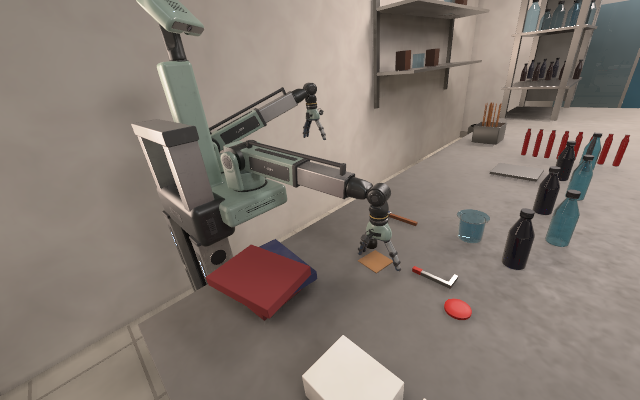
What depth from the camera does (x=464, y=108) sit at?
5.159 meters

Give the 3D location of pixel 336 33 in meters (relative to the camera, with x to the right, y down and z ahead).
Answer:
(0.154, -1.558, 2.521)

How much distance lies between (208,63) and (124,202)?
1057 mm

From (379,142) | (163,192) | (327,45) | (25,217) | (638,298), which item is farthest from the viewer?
(379,142)

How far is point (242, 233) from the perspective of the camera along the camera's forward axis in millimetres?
2356

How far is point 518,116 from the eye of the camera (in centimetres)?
282.0

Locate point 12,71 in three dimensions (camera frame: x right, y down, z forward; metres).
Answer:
(-1.422, -0.594, 1.245)

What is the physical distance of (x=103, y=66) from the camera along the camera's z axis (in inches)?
57.38

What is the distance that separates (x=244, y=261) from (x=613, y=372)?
0.934 meters

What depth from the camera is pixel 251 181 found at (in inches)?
43.05

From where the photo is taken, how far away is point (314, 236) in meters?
1.144

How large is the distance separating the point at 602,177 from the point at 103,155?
2.715 metres

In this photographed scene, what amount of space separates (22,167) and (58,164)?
0.432ft

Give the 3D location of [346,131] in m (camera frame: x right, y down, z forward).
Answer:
(0.292, -0.755, 2.969)

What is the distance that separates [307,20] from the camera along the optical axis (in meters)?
2.268

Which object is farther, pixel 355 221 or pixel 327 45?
pixel 327 45

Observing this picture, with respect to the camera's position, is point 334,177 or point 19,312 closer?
point 334,177

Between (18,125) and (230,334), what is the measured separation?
1.517 m

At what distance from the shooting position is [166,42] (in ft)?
3.169

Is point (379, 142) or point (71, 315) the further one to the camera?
point (379, 142)

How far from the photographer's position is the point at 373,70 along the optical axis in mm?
3025

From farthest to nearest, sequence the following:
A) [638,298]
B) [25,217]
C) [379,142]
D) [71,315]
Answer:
[379,142]
[71,315]
[25,217]
[638,298]

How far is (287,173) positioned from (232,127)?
0.530 metres
